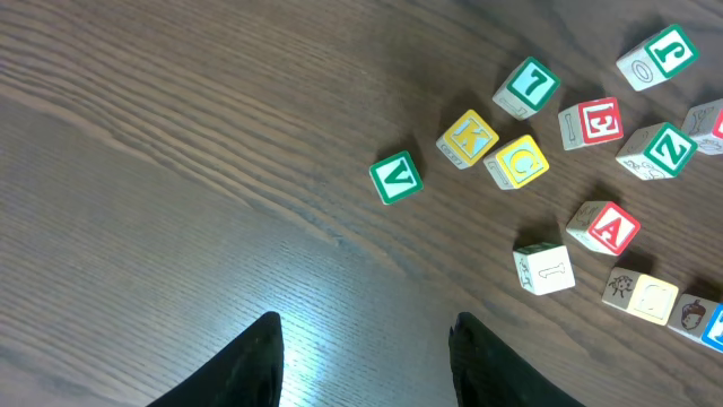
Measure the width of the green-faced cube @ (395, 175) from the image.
3.2 cm
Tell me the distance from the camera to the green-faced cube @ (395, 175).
26.2 cm
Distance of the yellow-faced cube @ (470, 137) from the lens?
26.1 cm
